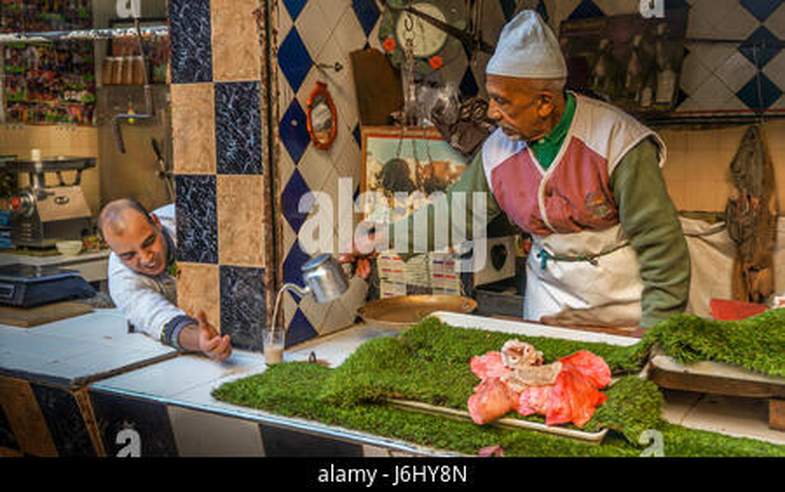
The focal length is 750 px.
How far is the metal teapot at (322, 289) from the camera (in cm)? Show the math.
Opposite edges: (271, 319), (347, 278)
Physical span ≈ 25.5 cm
Span in pixels = √((347 - 271)² + (319 - 278)²) = 86 px
Depth = focal length · physical span / span in pixels = 750 · 25.5 / 86 = 222.4 cm
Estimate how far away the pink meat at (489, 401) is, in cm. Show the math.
Opposite edges: (471, 419), (508, 383)
Physical span ≈ 11.9 cm
Span in pixels = √((508 - 471)² + (419 - 383)²) = 52 px
Depth = focal length · physical span / span in pixels = 750 · 11.9 / 52 = 171.6 cm
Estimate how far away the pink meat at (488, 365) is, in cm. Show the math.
Opposite edges: (470, 368), (510, 368)
Physical span ≈ 10.5 cm
Span in pixels = 510 - 470 = 40 px
Depth = focal length · physical span / span in pixels = 750 · 10.5 / 40 = 196.9 cm
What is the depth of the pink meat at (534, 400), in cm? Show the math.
Opposite edges: (517, 400), (549, 400)
Physical span ≈ 7.5 cm
Span in pixels = 549 - 517 = 32 px
Depth = focal length · physical span / span in pixels = 750 · 7.5 / 32 = 175.8 cm
